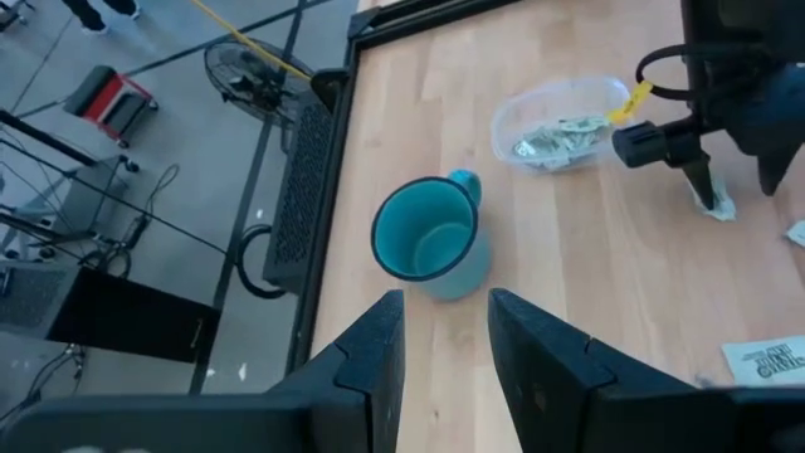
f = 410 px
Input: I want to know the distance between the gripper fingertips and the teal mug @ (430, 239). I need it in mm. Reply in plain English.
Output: The teal mug @ (430, 239) lies roughly 379 mm from the fingertips.
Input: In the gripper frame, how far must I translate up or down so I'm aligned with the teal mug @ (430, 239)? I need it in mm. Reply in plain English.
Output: The up/down move of the end effector in its own frame that lines it up with the teal mug @ (430, 239) is 121 mm down.
